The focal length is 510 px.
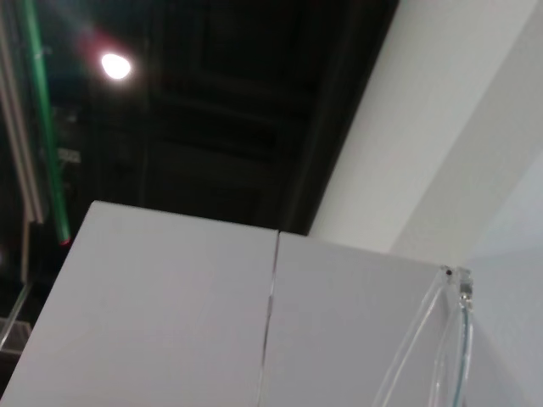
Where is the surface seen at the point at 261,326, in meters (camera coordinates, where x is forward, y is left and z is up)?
(0.920, 0.028, -0.219)

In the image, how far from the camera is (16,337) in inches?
180.35

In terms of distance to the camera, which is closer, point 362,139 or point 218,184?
point 362,139

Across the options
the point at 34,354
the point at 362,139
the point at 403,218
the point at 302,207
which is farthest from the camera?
the point at 302,207

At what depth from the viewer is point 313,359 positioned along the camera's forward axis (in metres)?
0.896

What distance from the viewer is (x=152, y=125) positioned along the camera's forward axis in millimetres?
3867

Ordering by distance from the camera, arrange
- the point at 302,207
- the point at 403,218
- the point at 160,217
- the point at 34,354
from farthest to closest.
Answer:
the point at 302,207 → the point at 403,218 → the point at 160,217 → the point at 34,354

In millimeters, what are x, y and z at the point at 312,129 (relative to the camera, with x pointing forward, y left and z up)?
(2809, -194, 414)

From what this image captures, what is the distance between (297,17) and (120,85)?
137.8 cm

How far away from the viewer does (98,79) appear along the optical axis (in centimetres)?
373.1

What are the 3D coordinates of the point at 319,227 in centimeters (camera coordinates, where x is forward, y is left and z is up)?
(294.7, -24.3, -13.2)

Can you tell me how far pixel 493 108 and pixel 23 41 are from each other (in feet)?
10.234

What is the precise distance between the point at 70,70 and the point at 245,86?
127.7 cm

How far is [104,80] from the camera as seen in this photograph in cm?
373.2

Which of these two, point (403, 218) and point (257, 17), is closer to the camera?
point (403, 218)

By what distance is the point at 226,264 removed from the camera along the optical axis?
99.4cm

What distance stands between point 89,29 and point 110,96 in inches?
18.83

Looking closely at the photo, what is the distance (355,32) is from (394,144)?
73.9 centimetres

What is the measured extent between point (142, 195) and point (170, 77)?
42.64 inches

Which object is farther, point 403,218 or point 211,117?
point 211,117

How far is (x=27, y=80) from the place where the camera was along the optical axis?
3.488 m

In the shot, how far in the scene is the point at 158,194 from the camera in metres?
4.213

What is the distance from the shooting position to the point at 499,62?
4.137 ft
